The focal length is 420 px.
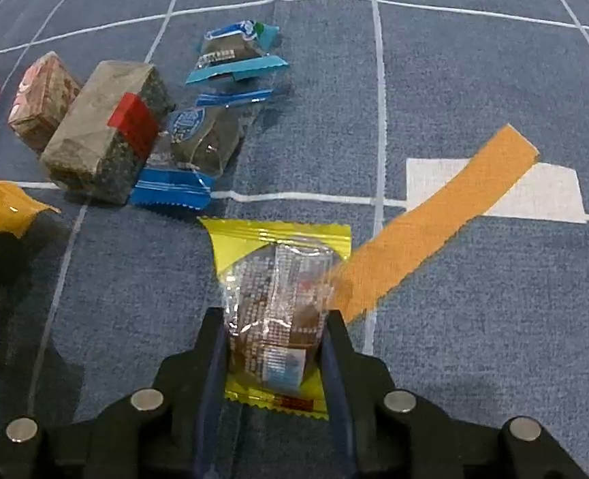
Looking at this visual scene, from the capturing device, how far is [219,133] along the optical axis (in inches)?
6.04

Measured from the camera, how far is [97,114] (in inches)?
6.03

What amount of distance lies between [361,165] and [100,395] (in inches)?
5.04

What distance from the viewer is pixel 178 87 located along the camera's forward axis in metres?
0.190

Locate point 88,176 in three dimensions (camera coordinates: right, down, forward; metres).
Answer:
(-0.079, -0.023, 0.145)

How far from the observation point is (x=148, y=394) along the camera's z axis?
0.078 m

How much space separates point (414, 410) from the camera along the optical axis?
0.075m

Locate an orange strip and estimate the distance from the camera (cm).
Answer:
[436, 215], 14.2 cm

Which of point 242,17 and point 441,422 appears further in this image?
point 242,17

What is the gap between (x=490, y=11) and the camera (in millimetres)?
188

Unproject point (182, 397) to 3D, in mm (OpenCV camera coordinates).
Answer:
(-22, 33, 79)

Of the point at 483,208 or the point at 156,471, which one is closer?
the point at 156,471

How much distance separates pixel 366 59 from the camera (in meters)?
0.180

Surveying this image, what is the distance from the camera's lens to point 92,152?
0.144 m

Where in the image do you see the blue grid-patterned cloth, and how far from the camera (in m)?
[517,65], 0.168 m

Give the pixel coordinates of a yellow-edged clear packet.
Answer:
[275,291]

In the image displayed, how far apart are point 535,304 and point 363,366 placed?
7.3 centimetres

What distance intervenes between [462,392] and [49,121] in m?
0.198

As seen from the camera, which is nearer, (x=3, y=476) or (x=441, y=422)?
(x=3, y=476)

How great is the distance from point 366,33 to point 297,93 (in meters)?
0.054
